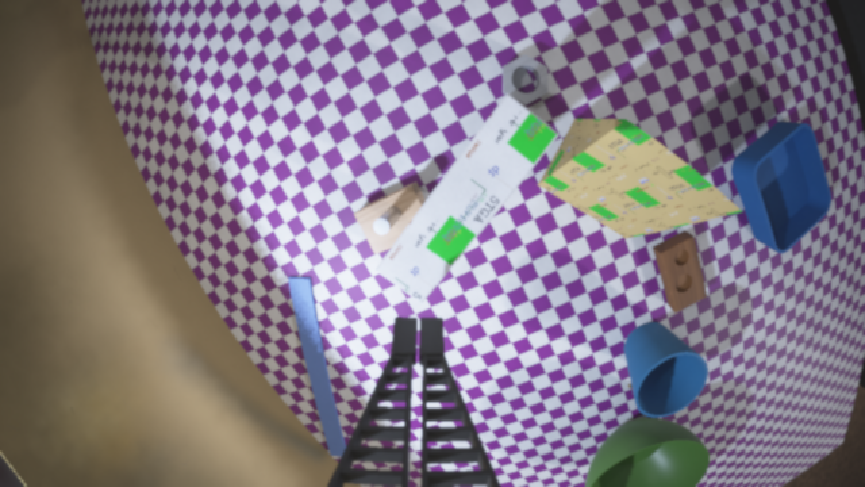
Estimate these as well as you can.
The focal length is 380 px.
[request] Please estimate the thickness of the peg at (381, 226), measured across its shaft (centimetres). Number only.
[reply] 1.3
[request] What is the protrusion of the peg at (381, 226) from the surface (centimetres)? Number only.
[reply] 4.6
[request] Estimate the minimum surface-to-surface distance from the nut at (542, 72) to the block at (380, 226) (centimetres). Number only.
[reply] 11.7
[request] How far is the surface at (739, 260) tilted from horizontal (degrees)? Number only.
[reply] 0
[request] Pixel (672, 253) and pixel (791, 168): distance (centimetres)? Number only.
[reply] 19.5
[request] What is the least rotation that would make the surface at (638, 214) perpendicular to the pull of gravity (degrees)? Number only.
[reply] 62
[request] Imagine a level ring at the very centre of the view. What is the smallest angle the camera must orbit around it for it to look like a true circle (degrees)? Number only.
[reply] 20
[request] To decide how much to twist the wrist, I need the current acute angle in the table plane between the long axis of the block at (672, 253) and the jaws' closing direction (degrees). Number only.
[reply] 61
